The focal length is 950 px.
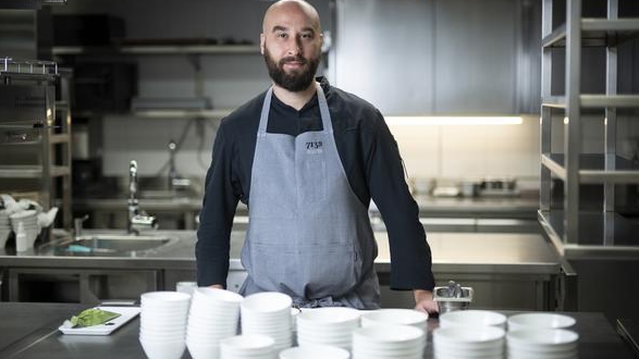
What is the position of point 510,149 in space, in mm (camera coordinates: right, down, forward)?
(1411, -222, 7029)

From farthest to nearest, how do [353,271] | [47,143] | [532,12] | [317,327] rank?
[532,12] → [47,143] → [353,271] → [317,327]

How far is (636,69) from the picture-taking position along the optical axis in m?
6.36

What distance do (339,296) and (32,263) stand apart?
1.87m

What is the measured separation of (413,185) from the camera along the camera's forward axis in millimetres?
6858

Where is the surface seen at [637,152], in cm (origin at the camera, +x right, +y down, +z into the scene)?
(221, -19, 661)

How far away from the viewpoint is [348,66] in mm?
6551

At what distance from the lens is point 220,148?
3.42 m

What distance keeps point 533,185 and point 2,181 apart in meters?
3.80

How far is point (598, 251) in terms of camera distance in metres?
2.13

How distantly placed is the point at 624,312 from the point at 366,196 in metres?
1.71

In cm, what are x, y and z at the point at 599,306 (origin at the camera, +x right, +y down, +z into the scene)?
(130, 59, 440)

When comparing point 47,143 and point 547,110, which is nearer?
point 547,110

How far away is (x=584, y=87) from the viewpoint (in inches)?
253

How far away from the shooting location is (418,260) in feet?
10.7

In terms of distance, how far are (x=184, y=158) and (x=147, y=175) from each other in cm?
31

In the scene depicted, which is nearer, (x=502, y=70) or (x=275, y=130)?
(x=275, y=130)

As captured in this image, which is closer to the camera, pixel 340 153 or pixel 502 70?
pixel 340 153

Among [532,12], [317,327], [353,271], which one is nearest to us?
[317,327]

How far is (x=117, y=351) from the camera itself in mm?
2600

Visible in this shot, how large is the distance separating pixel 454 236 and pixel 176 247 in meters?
1.43

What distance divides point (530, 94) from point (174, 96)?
2654 mm

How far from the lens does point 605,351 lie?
8.48 feet
